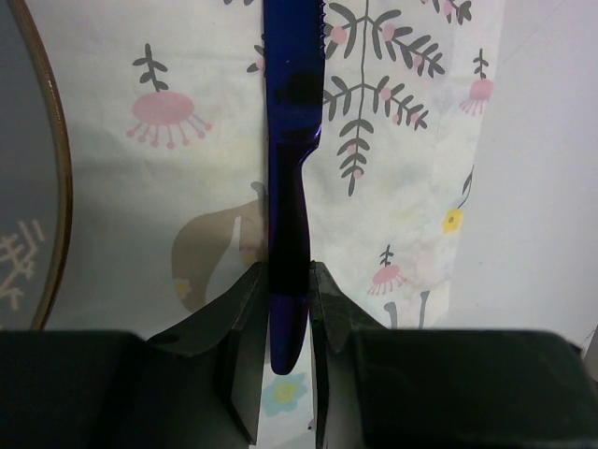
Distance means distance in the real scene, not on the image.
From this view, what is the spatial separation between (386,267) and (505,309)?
0.13m

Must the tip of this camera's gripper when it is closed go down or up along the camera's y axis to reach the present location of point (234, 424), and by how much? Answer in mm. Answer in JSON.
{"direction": "down", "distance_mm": 24}

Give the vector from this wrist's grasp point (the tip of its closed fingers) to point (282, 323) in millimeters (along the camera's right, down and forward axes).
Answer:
(-2, 23, 4)

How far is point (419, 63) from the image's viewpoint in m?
0.15

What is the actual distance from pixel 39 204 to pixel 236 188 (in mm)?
59

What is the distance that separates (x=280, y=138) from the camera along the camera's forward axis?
128mm

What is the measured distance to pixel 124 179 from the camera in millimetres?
113

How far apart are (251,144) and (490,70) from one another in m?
0.12

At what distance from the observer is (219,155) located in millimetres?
124

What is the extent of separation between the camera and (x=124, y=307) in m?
0.13

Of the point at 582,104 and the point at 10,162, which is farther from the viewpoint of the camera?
the point at 582,104

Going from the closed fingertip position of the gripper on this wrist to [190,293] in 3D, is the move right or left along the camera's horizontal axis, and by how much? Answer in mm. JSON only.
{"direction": "left", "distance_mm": 36}

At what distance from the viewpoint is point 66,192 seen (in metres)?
0.10

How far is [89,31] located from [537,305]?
31.5 cm

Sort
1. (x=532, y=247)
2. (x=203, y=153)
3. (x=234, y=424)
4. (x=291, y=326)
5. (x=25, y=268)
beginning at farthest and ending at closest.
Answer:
(x=532, y=247), (x=291, y=326), (x=203, y=153), (x=25, y=268), (x=234, y=424)

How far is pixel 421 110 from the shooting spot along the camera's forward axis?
6.24 inches

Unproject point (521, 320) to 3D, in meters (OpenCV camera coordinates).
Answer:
(0.165, 0.068, 0.270)

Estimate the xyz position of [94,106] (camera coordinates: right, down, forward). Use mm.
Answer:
(-59, -35, 103)

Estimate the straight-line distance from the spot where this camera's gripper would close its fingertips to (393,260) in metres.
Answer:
0.06

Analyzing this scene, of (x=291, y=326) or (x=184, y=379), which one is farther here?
(x=291, y=326)

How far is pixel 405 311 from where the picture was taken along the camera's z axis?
7.93 inches

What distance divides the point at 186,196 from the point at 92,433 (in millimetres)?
101

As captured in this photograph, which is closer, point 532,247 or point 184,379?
point 184,379

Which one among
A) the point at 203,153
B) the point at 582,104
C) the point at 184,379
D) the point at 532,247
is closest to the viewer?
the point at 184,379

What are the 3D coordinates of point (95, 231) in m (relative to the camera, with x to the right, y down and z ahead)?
(-0.065, 0.001, 0.114)

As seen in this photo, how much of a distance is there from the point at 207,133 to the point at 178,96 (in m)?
0.01

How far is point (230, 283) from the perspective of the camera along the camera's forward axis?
0.471 feet
